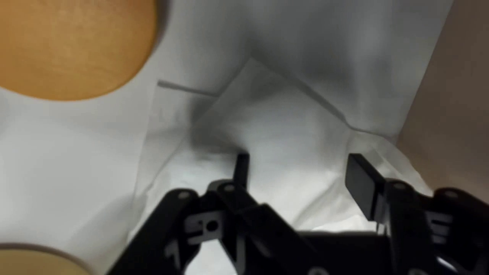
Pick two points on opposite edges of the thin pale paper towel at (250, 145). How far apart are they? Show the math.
Real size ≈ 14.9 cm
Edges: (145, 148), (389, 143)
Size in the image = √((389 - 145)² + (148 - 143)²) = 244 px
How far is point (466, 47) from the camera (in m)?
0.137
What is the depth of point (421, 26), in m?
0.144
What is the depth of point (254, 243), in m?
0.088
